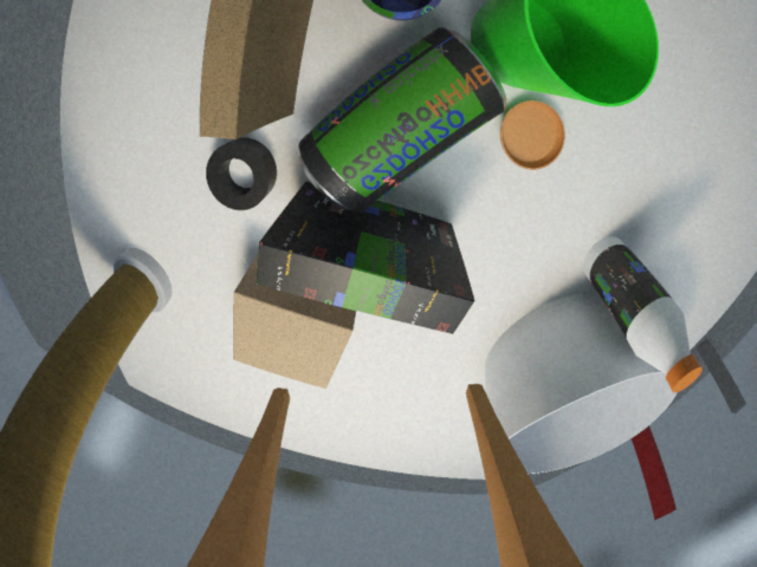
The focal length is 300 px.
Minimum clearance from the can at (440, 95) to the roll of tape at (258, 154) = 4 centimeters
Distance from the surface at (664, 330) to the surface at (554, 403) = 11 centimeters
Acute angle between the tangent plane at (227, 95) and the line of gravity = 90 degrees
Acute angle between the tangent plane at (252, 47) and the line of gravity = 0 degrees
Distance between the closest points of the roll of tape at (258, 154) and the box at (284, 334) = 5 centimeters
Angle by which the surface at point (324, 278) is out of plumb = 90 degrees
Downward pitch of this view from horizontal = 52 degrees
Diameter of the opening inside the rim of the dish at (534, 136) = 5 centimeters
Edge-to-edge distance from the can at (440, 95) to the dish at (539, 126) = 2 centimeters
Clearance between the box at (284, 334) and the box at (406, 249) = 5 centimeters
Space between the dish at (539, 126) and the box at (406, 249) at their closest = 7 centimeters
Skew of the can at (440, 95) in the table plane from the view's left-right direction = 41 degrees
